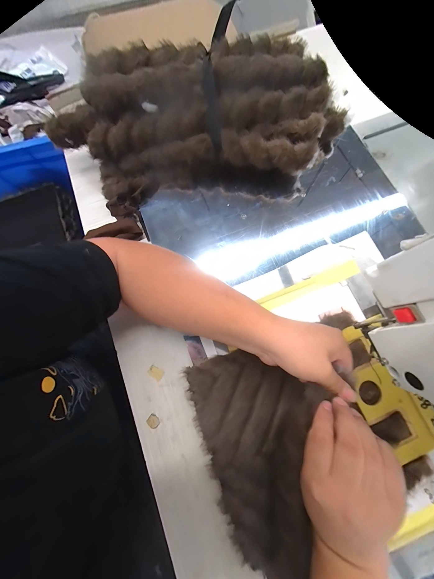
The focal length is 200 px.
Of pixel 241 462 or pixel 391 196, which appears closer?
pixel 241 462

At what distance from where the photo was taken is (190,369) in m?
0.298

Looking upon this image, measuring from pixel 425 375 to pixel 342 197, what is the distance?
316 millimetres

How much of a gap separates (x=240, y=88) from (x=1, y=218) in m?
0.724

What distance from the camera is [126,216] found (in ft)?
1.209

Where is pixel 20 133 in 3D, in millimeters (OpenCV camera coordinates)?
(-522, -413, 529)

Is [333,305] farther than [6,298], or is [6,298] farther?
[333,305]

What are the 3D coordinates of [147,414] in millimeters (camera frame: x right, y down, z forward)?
(-109, 195, 311)

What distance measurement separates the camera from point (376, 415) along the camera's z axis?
0.278 meters

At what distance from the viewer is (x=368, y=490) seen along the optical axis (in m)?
0.178

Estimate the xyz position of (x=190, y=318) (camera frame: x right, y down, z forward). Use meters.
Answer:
(-0.034, 0.037, 0.259)

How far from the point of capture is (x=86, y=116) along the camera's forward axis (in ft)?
1.077

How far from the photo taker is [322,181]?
0.370m

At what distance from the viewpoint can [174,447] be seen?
300 millimetres

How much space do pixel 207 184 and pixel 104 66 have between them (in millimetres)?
233

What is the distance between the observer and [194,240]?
35.8cm

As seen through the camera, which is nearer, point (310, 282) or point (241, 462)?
point (241, 462)

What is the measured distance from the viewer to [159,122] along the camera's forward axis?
32.6 cm

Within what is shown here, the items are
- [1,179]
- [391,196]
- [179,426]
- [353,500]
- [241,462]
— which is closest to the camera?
[353,500]

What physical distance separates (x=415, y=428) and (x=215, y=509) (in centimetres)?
30.0

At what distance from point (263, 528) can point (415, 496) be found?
0.668 ft

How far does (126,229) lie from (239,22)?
2.578ft

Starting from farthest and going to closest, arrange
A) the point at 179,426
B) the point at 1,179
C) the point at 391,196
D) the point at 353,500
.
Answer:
1. the point at 1,179
2. the point at 391,196
3. the point at 179,426
4. the point at 353,500
